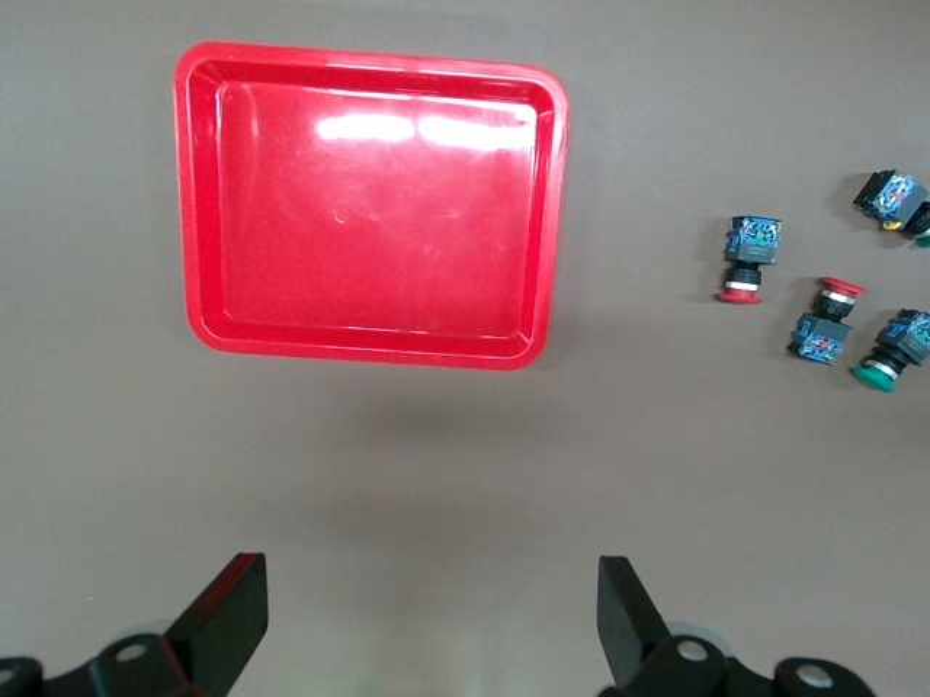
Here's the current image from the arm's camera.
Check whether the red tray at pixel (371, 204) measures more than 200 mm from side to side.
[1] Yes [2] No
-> 1
